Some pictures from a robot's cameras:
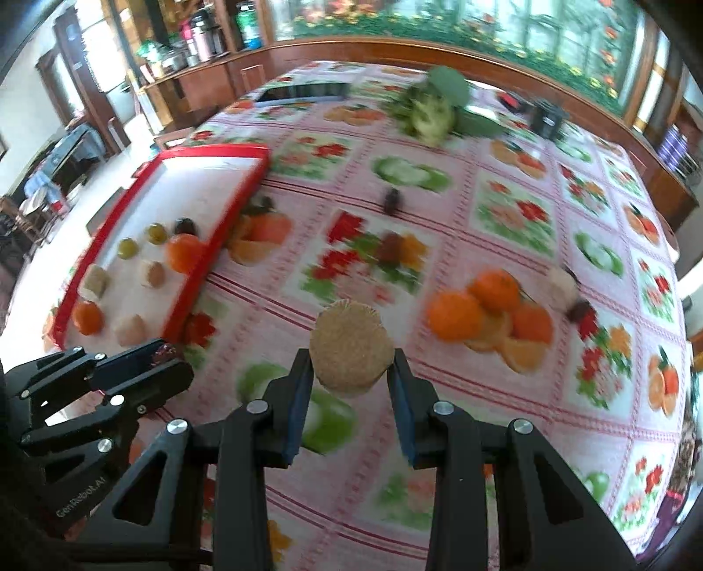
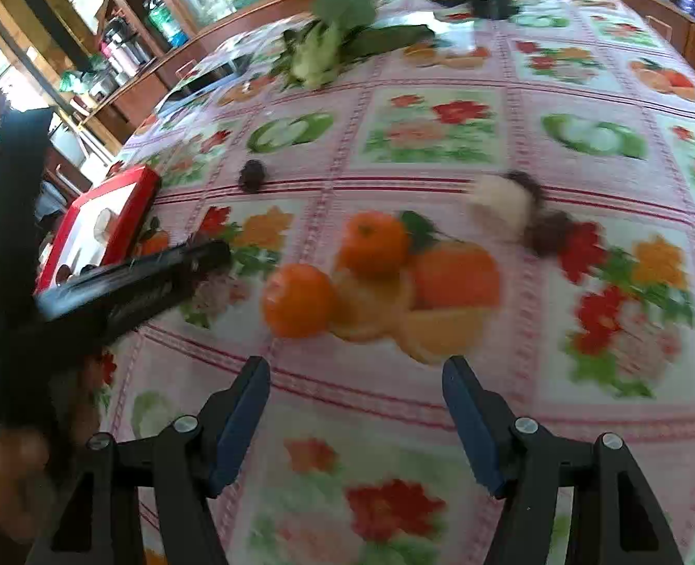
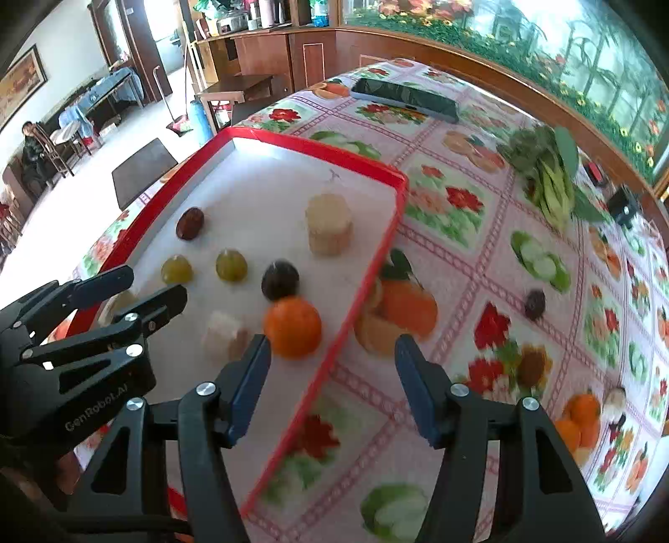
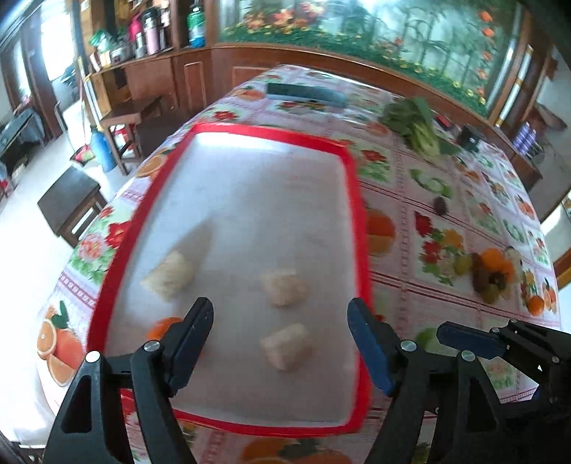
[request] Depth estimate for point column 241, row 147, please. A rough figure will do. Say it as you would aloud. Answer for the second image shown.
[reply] Two hundred sixty millimetres
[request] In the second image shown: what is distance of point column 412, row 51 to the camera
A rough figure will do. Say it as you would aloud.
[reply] Two hundred fifty-five millimetres
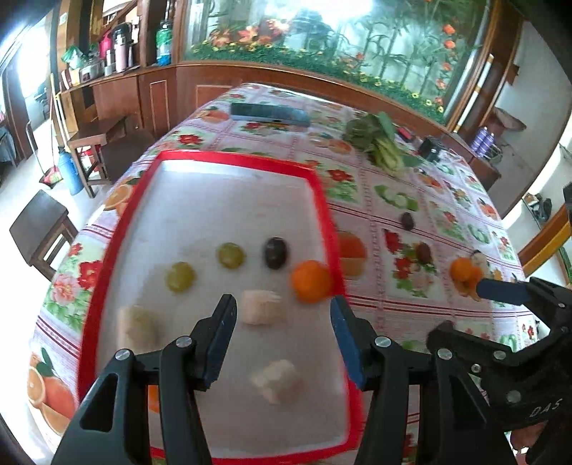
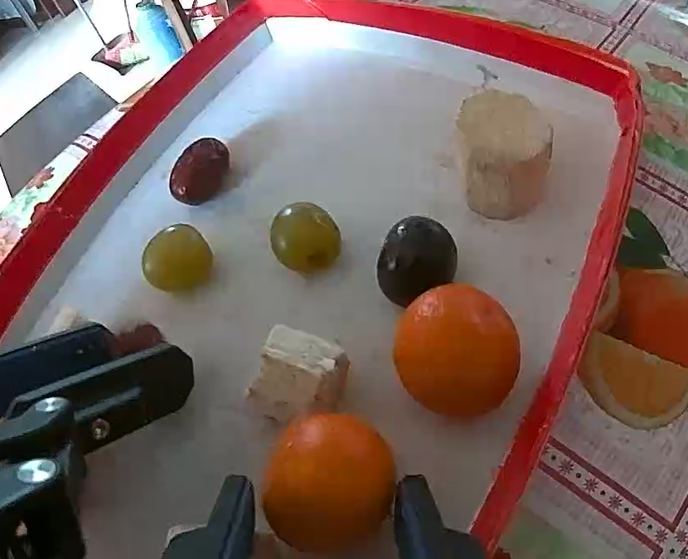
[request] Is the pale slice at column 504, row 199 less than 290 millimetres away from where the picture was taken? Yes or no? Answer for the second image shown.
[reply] Yes
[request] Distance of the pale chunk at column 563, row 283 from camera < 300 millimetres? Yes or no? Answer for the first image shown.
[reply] Yes
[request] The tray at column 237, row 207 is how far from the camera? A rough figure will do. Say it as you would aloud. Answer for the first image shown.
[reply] Two hundred thirty-three millimetres
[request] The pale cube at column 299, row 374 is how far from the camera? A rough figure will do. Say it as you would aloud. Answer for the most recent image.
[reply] One hundred thirty-three millimetres
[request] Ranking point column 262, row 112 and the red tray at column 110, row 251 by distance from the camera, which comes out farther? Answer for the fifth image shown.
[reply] Point column 262, row 112
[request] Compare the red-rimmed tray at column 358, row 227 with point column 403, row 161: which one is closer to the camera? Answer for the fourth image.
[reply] The red-rimmed tray at column 358, row 227
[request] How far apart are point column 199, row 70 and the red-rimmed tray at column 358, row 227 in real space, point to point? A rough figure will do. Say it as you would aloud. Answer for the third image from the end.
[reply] One thousand four hundred three millimetres
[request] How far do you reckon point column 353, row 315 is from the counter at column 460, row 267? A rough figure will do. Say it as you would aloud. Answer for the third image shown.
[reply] One hundred six millimetres
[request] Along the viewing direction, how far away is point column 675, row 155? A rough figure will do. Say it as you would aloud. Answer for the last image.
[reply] One hundred eighty-six millimetres
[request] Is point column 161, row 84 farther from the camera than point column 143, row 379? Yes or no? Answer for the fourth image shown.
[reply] Yes
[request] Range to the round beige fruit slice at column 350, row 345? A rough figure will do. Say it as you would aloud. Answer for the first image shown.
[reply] One hundred two millimetres
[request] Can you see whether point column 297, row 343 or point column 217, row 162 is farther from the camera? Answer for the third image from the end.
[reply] Point column 217, row 162
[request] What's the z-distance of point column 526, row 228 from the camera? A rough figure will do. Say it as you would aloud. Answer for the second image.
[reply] One hundred twenty-nine millimetres
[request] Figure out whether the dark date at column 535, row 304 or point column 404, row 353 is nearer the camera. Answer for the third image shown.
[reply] Point column 404, row 353
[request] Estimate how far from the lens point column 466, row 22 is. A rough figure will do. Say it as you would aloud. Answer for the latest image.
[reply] Two hundred nine millimetres
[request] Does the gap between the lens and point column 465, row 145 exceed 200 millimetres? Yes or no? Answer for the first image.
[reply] Yes
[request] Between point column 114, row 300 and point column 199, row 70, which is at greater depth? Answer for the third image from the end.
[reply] Point column 199, row 70
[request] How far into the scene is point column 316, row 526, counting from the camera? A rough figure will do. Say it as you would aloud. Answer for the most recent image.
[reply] Ninety-nine millimetres
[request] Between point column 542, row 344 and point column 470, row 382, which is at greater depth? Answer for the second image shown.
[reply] Point column 542, row 344
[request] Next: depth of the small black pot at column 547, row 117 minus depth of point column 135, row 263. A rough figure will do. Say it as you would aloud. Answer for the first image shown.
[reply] Fifty-five millimetres
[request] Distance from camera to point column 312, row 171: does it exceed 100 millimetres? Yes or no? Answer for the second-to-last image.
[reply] Yes
